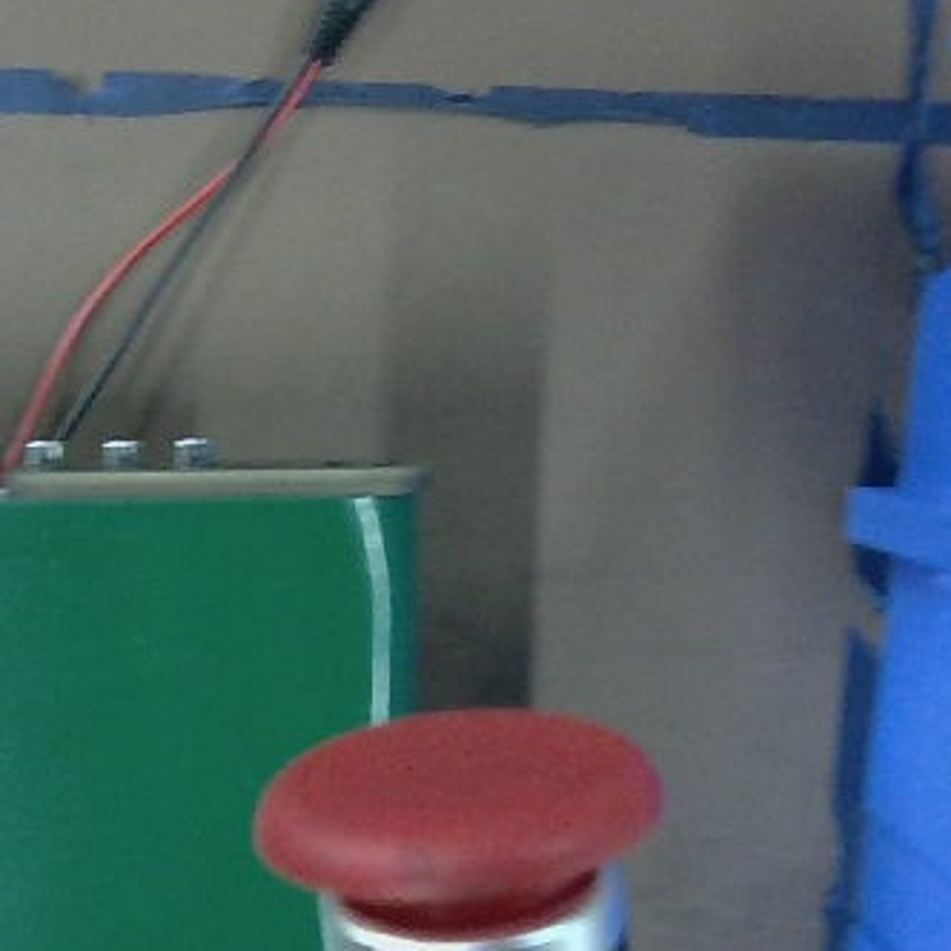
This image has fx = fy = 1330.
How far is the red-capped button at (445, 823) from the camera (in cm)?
14.4
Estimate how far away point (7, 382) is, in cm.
32.0
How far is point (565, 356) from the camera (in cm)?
33.0
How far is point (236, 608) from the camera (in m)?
0.264
